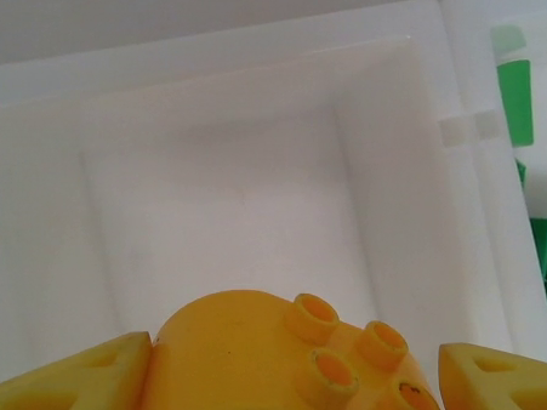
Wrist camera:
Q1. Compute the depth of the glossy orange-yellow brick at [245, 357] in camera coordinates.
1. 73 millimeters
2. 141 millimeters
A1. 1.

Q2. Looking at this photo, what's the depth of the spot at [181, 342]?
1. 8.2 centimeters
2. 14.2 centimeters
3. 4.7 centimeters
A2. 1.

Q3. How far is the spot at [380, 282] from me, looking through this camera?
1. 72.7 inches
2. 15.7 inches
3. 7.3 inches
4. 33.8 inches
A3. 3.

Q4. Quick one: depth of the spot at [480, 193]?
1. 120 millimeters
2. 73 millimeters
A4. 1.

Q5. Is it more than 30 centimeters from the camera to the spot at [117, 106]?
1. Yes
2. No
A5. 2.

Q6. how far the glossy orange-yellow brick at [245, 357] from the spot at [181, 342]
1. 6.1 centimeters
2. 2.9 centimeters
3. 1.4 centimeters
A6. 3.

